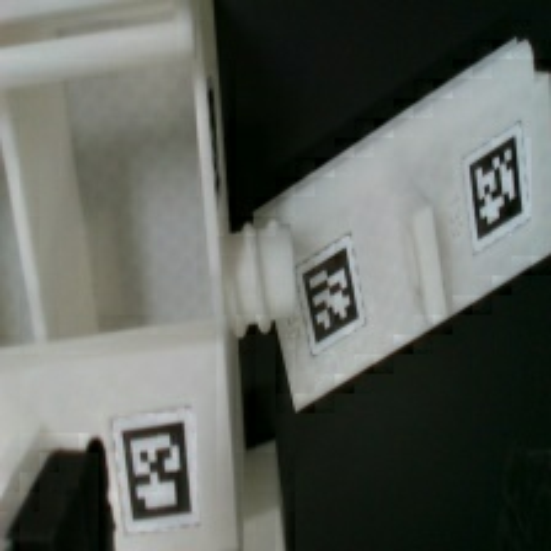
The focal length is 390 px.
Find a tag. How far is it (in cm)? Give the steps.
Pixel: (156, 468)
Edge pixels: (116, 475), (192, 466)
Apparent size = √((192 - 116)² + (475 - 466)²) = 77 px
True size ≈ 2.5 cm
Distance = focal length · true size / apparent size = 390 · 2.5 / 77 = 12.7 cm
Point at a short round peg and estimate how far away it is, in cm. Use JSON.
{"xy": [259, 276], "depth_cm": 13.8}
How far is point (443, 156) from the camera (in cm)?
16.3
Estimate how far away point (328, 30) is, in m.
0.162
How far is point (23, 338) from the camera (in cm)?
17.6
